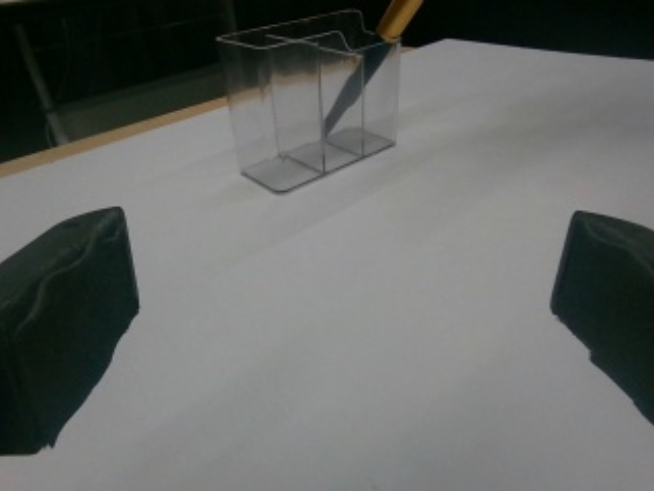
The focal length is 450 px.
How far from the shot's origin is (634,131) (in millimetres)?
387

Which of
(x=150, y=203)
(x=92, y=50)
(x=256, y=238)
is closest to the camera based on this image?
(x=256, y=238)

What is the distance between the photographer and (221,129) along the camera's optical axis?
44.9cm

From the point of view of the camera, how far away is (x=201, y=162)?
383 millimetres

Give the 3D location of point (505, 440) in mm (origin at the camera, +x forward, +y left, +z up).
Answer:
(162, -65, -71)

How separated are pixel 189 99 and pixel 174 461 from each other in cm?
190.2

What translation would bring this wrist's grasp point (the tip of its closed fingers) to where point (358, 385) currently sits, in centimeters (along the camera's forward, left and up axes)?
(7.3, -0.7, -5.6)

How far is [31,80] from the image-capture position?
56.35 inches

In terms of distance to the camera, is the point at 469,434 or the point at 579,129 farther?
the point at 579,129

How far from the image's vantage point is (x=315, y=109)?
0.310 meters

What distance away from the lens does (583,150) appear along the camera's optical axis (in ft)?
1.187

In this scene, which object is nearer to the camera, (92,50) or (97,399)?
(97,399)

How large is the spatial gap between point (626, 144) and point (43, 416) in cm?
43.1

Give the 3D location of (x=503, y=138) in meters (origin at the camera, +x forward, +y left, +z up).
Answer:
(0.391, -0.154, 0.094)

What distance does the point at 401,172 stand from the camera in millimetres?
345

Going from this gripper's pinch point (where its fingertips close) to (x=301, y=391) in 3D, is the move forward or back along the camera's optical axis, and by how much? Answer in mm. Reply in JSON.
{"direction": "forward", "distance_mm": 72}

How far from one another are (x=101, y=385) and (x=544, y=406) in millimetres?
184

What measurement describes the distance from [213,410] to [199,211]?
16.7cm

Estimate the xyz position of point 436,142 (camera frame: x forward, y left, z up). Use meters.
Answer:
(0.390, -0.095, 0.090)

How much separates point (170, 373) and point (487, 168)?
0.269 metres

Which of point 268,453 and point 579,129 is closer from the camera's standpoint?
point 268,453

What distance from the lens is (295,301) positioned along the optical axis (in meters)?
0.230

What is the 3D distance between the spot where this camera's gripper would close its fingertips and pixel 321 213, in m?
0.191

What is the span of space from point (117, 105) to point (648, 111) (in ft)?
5.617

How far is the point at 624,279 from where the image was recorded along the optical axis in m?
0.071

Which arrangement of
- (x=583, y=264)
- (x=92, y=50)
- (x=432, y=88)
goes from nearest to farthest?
(x=583, y=264) < (x=432, y=88) < (x=92, y=50)

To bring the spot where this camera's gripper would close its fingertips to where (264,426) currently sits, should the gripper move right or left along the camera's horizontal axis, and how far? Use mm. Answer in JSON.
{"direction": "left", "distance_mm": 31}
